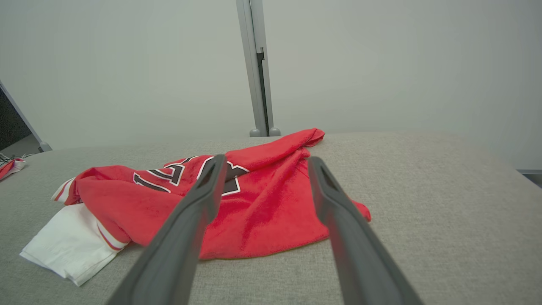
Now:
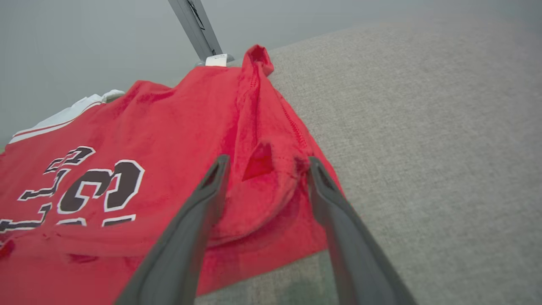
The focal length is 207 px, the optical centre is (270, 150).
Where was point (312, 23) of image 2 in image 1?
[345, 121]
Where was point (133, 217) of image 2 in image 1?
hidden
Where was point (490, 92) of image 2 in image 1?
[456, 186]
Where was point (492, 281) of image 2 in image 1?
[442, 274]
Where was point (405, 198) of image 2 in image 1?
[397, 228]
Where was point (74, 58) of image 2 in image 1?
[168, 105]
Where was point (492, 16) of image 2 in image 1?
[470, 143]
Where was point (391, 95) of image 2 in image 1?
[395, 177]
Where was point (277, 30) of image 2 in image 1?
[318, 120]
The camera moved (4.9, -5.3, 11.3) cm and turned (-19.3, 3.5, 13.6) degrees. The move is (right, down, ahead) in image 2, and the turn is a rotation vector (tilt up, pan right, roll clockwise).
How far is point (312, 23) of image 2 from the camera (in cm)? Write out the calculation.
Same point in image 1: (345, 121)
Lens distortion: small
Without the rotation = (345, 121) rotated by (19.3, -3.5, -13.6) degrees = (321, 27)
Disparity in x = 321 - 312 = 9 px, too small to triangulate
Depth by eye: about 50.3 cm
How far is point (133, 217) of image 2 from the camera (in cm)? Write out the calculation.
Same point in image 1: hidden, so can't triangulate
Depth by eye: about 14.6 cm
